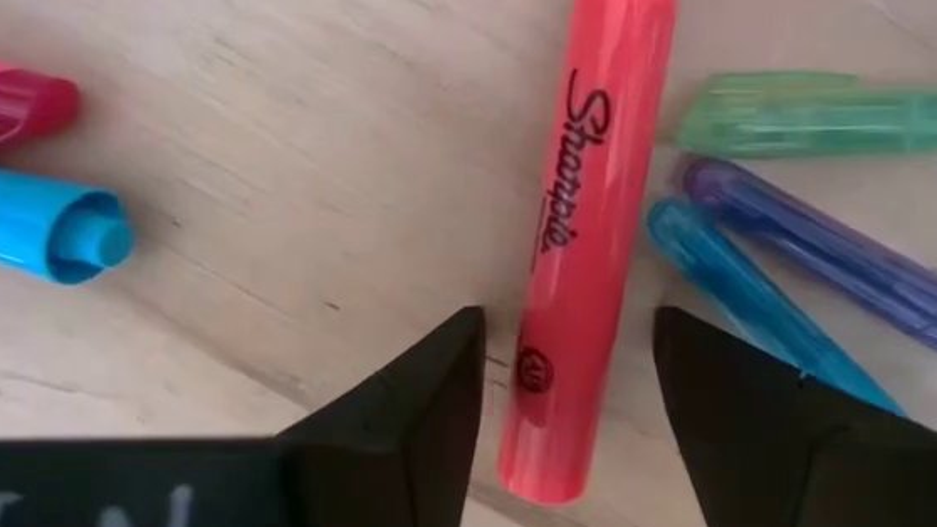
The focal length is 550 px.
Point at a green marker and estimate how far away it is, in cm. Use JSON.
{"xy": [768, 114], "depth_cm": 9.7}
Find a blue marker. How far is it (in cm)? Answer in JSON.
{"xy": [56, 224], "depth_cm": 9.3}
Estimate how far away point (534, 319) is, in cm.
9.3
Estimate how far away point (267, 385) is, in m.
0.114
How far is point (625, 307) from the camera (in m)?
0.107
